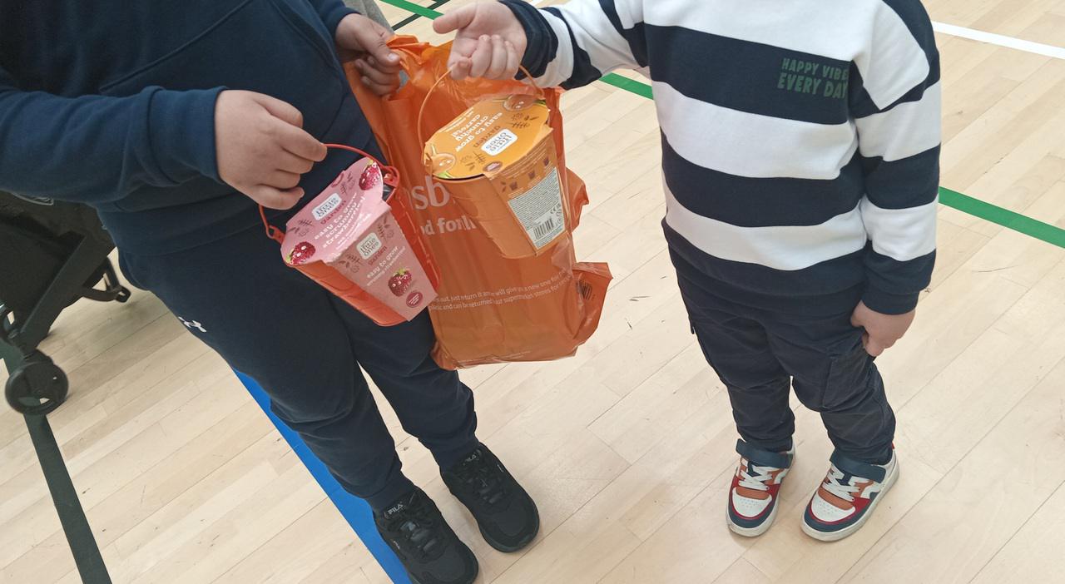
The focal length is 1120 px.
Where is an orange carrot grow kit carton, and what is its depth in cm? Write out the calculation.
Position in the image: (504, 171)
Endpoints: (474, 106), (540, 253)
Size in pixels = √((540 - 474)² + (253 - 106)²) = 161 px
True size ≈ 17.3 cm
Depth = focal length · true size / size in pixels = 1120 · 17.3 / 161 = 120.3 cm
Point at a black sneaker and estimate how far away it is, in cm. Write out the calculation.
Position in the image: (494, 500)
Endpoints: (463, 459), (527, 545)
Size in pixels = √((527 - 463)² + (545 - 459)²) = 107 px
True size ≈ 16.0 cm
Depth = focal length · true size / size in pixels = 1120 · 16.0 / 107 = 167.5 cm
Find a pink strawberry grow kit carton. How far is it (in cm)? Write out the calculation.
Position in the image: (361, 245)
Endpoints: (319, 196), (417, 314)
Size in pixels = √((417 - 319)² + (314 - 196)²) = 153 px
True size ≈ 16.3 cm
Depth = focal length · true size / size in pixels = 1120 · 16.3 / 153 = 119.3 cm
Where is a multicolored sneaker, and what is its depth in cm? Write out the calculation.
Position in the image: (756, 488)
Endpoints: (744, 536), (767, 451)
Size in pixels = √((767 - 744)² + (536 - 451)²) = 88 px
True size ≈ 12.8 cm
Depth = focal length · true size / size in pixels = 1120 · 12.8 / 88 = 162.9 cm
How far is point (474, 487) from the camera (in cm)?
168.8
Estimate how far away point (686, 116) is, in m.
1.223
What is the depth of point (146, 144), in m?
1.080
